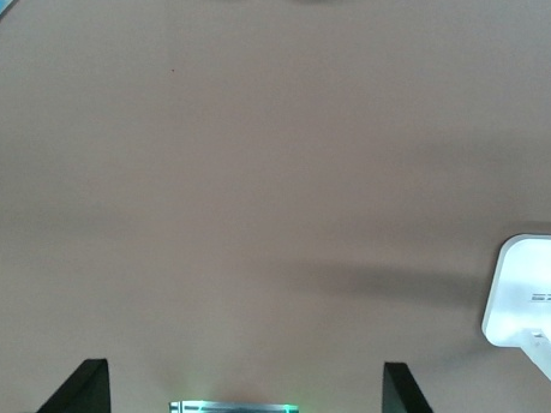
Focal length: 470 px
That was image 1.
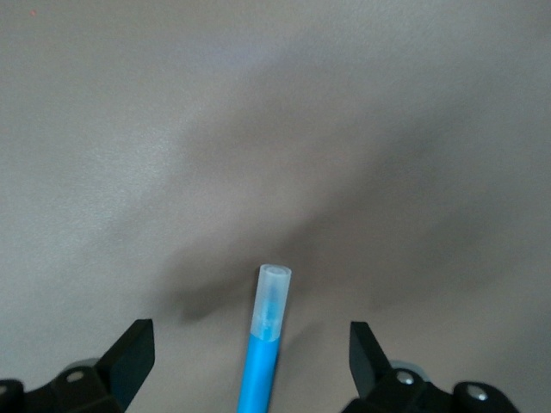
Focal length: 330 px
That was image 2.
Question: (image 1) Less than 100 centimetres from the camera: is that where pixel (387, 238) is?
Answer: Yes

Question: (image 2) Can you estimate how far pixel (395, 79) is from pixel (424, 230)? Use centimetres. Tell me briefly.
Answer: Straight line: 7.7 centimetres.

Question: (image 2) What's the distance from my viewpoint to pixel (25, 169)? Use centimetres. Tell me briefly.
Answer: 15.3 centimetres from the camera.

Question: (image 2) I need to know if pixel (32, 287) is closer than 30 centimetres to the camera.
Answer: Yes

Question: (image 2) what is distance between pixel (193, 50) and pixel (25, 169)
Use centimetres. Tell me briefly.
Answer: Approximately 9.5 centimetres.

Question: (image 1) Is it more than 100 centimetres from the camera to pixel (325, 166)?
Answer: No

